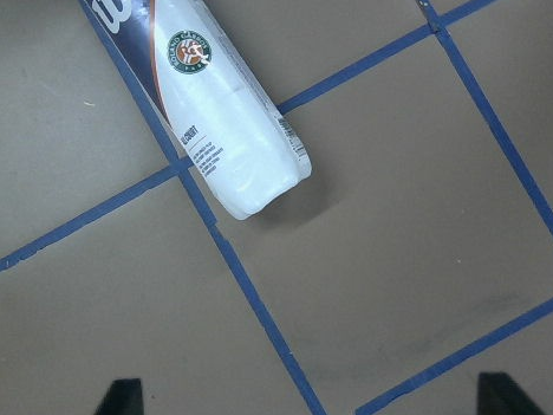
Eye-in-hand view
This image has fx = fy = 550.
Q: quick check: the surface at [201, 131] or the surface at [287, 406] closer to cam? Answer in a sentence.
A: The surface at [201, 131] is closest.
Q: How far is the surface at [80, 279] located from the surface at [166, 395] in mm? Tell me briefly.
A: Approximately 114 mm.
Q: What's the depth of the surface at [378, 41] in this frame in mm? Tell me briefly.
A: Roughly 444 mm from the viewpoint.
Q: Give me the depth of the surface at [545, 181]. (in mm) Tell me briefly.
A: 445 mm, roughly.
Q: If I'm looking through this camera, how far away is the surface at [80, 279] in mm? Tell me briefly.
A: Close to 437 mm.
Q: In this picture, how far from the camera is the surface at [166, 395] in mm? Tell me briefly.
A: Looks like 438 mm.
